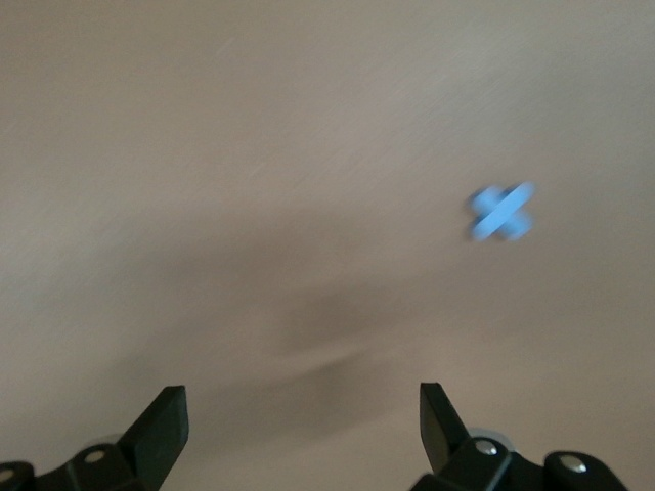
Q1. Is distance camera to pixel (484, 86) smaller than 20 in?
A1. yes

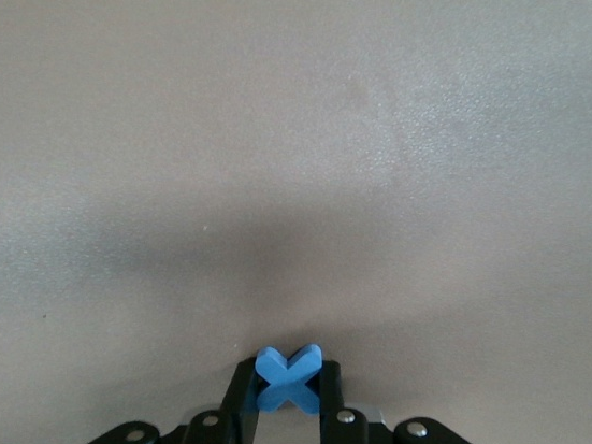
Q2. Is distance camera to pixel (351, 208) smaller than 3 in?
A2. no

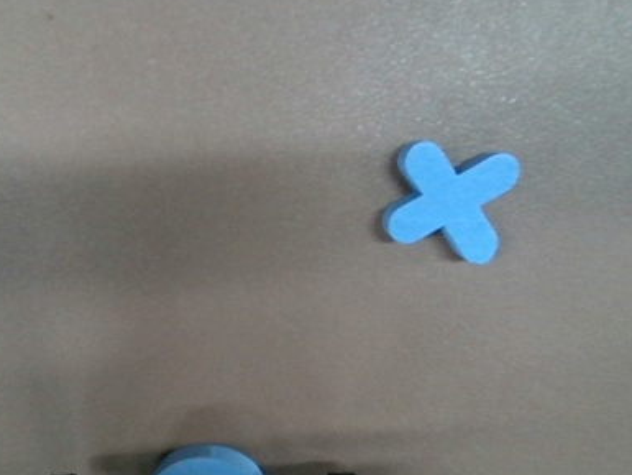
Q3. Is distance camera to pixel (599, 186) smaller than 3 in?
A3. no

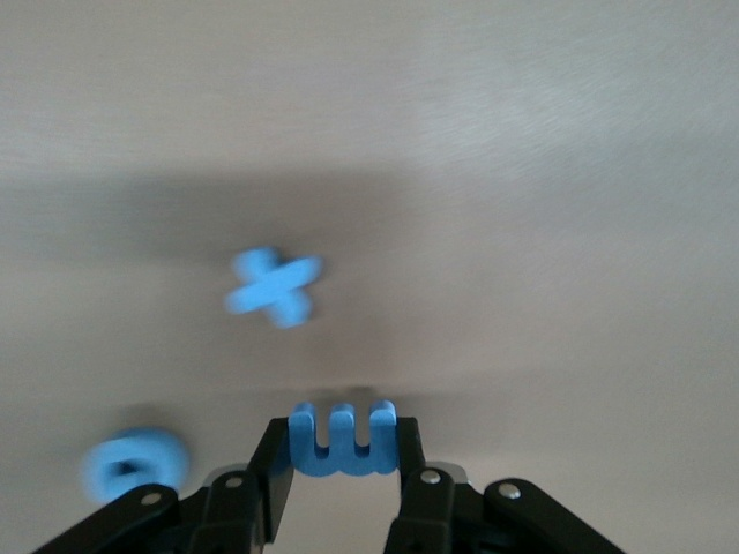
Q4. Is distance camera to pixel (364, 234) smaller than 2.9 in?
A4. no

